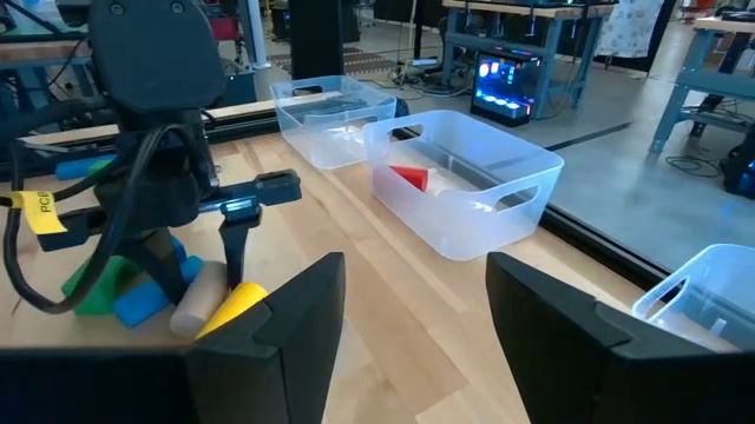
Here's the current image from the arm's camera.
Robot, how far up or down in your own frame do you need to shift to line up with the blue block at <143, 300>, in inches? Roughly is fine. Don't use digits.
Answer:
five inches down
How big is the sideways gap from the hand to the blue block at <143, 300>, and which way, in inches? Roughly is fine. Don't use digits.
Answer:
eight inches to the left
how far from the green block at <122, 270> are the gripper tips right now
Report lengths in inches. Roughly is fine. Don't use digits.
Answer:
thirteen inches
How far ahead of your fingertips is the blue block at <143, 300>, counting only the way the gripper faces, in inches? Roughly is fine. Don't use digits.
Answer:
seven inches
